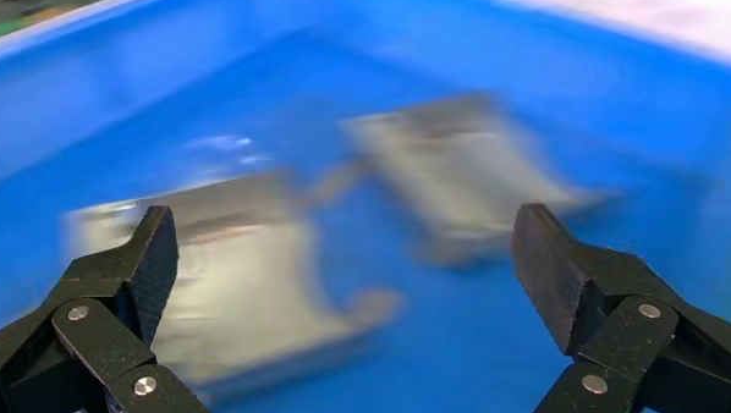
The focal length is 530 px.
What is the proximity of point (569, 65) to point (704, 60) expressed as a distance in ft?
0.251

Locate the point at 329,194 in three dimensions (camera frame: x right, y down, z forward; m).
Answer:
(-0.023, -0.007, 0.323)

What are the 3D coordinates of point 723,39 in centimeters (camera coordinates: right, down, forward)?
(30.6, -14.5, 48.7)

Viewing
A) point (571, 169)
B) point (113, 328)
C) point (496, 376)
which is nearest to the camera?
point (113, 328)

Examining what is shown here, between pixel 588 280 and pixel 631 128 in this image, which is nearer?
pixel 588 280

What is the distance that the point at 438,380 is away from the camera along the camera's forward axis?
239 millimetres

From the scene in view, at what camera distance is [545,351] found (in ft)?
0.827

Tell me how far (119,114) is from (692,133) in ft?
1.244

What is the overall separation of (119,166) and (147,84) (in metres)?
0.076

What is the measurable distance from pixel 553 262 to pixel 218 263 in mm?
188

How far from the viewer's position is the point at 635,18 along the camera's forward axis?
53.0cm

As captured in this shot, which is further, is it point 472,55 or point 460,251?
point 472,55

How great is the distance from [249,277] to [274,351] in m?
0.046

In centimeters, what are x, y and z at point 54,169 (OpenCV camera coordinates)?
(-20.8, -2.5, 33.3)

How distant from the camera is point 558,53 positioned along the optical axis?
14.85 inches

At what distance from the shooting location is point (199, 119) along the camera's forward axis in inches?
14.84

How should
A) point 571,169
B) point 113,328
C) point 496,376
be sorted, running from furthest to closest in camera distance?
1. point 571,169
2. point 496,376
3. point 113,328

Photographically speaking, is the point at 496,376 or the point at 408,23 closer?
the point at 496,376

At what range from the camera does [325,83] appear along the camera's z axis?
1.364 feet

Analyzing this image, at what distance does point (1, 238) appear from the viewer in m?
0.289

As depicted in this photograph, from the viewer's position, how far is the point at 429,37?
0.421 metres

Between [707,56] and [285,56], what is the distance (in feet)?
0.964

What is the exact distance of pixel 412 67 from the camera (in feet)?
1.438
